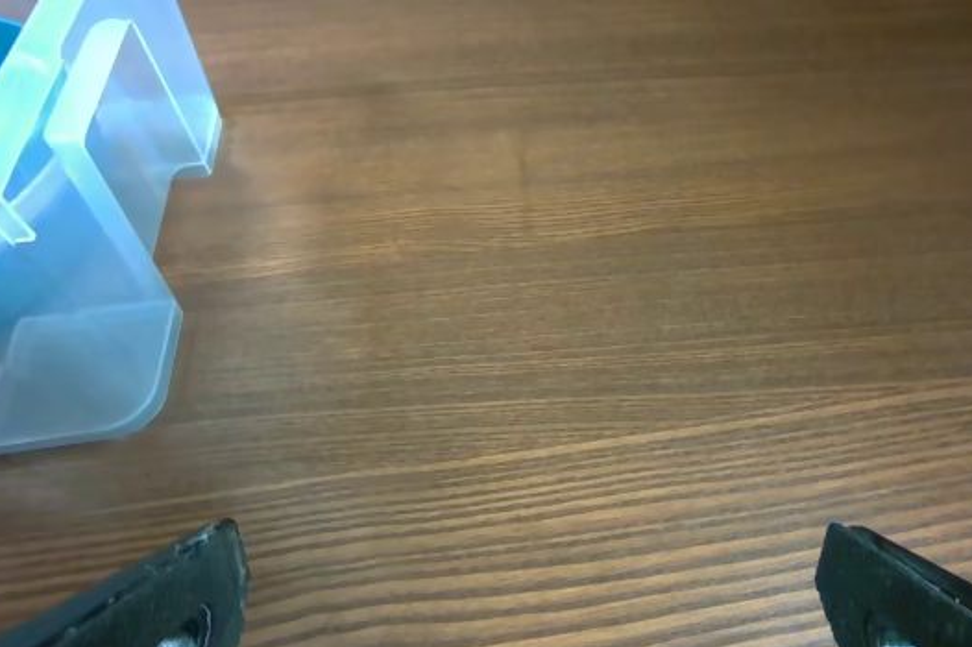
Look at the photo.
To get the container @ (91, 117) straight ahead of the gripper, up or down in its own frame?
up
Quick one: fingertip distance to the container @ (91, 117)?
25 cm
